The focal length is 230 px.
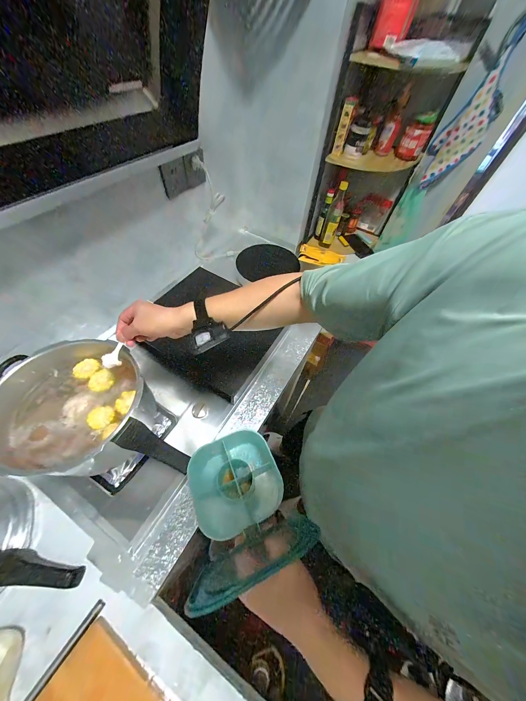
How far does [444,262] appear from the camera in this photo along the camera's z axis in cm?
20.5

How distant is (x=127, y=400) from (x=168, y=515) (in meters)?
0.272

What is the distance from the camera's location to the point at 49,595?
413mm

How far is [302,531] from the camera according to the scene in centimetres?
29.3

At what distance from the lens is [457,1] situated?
54.8 cm

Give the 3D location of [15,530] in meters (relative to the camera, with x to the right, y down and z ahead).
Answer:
(-0.509, 0.371, 0.472)

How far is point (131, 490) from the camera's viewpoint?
1.719 feet

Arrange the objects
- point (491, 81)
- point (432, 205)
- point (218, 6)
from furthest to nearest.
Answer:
point (432, 205), point (491, 81), point (218, 6)

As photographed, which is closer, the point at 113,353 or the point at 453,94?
the point at 113,353

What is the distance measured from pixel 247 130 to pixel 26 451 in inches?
38.79

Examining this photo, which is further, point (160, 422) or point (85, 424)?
point (160, 422)

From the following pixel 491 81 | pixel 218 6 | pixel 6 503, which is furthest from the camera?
pixel 491 81

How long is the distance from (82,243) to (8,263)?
143 mm

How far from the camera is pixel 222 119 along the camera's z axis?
2.181 ft

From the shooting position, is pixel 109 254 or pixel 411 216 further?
pixel 411 216

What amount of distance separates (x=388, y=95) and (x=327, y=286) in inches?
28.88

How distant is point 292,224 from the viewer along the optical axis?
3.403ft

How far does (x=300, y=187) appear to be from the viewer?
2.964 feet

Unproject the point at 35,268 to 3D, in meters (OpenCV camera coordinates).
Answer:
(-0.515, -0.186, 0.520)

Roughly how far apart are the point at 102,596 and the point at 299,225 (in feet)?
4.213

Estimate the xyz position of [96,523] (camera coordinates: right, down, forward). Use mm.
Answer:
(-355, 367, 488)

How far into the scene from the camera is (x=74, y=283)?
1.934ft

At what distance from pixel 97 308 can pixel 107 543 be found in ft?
1.902
